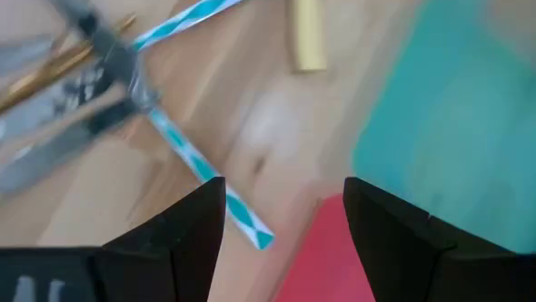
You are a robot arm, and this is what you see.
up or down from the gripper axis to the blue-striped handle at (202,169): down
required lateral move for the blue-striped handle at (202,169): left
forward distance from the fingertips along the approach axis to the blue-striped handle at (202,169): 8.6 cm
